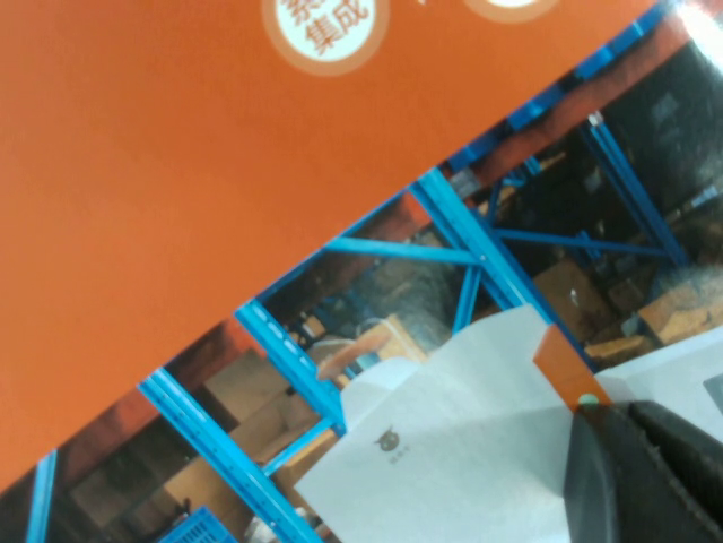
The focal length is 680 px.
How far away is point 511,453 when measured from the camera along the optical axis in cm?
11.1

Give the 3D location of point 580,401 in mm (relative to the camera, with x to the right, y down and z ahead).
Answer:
(36, 20, 111)

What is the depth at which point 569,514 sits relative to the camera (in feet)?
0.370

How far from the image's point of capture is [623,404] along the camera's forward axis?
0.110 m

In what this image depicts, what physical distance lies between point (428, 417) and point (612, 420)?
27 mm

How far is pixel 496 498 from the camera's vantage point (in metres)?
0.112

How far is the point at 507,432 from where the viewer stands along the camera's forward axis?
110 mm

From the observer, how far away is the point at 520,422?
0.110m

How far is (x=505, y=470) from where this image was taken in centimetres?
11.1

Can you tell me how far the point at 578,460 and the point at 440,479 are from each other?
0.071ft

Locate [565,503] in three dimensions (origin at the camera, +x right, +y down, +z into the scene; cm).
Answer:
(3.5, 3.8, 11.5)

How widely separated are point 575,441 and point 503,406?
0.041ft

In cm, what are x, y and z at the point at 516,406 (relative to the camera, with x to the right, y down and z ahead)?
(2.6, 2.0, 11.0)

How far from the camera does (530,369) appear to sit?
11.0 centimetres

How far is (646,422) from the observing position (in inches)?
4.00
